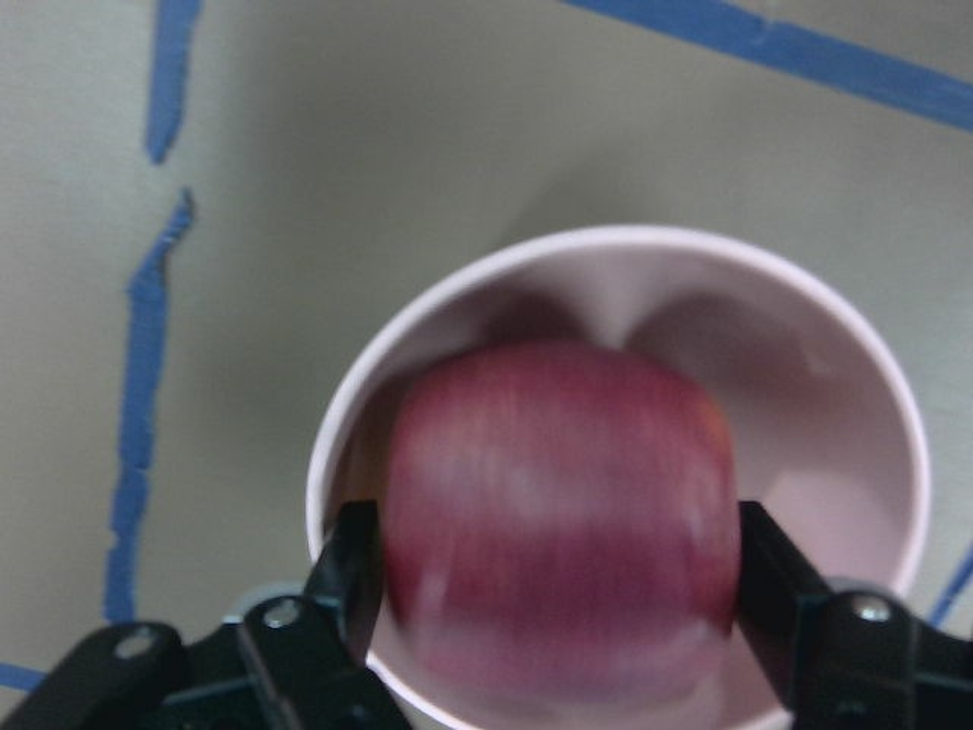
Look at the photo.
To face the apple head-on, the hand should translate 0.0 inches to the right and 0.6 inches up.
